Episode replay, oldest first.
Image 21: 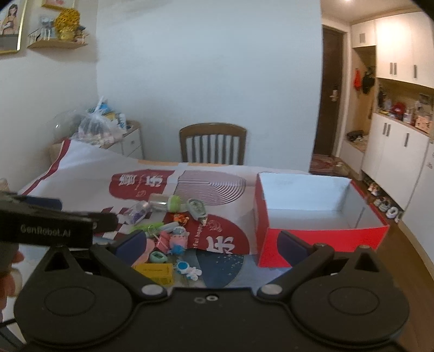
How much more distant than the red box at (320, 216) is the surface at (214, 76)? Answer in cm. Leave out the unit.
69.5

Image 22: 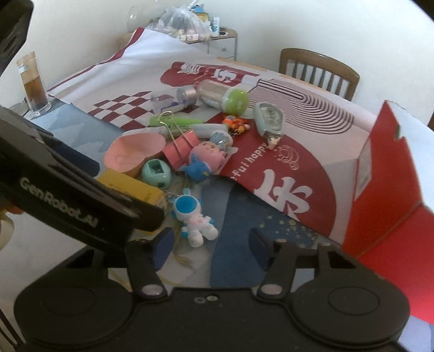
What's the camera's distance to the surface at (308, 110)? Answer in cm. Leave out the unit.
33.3

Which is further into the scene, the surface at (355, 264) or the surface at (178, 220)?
surface at (178, 220)

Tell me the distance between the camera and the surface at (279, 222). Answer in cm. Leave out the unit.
18.4

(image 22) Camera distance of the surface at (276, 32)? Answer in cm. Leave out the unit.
86.1

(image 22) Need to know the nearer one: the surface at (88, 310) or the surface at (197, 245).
surface at (88, 310)

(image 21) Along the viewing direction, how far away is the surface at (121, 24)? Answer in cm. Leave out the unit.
100.1

